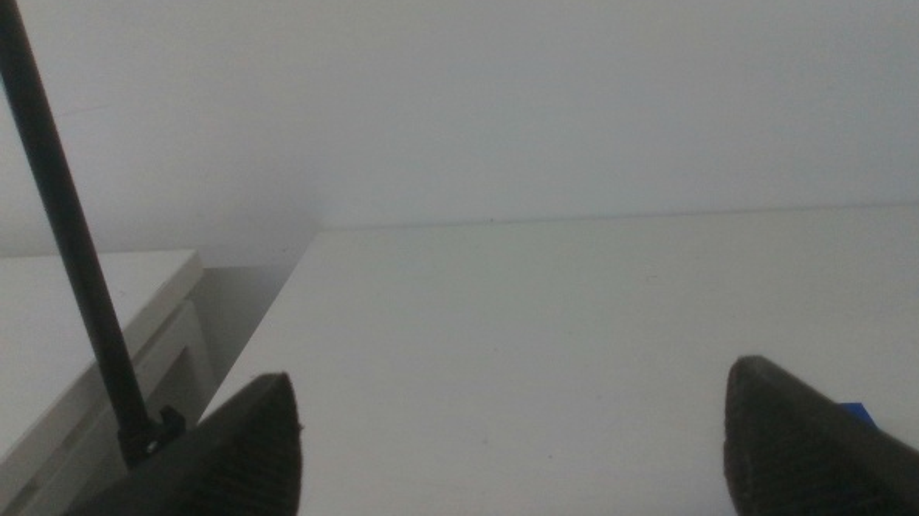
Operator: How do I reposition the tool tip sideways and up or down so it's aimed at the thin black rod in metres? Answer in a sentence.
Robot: That's 0.261 meters left and 0.009 meters up.
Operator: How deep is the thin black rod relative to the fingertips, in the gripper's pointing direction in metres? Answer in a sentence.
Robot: It's 0.292 meters.
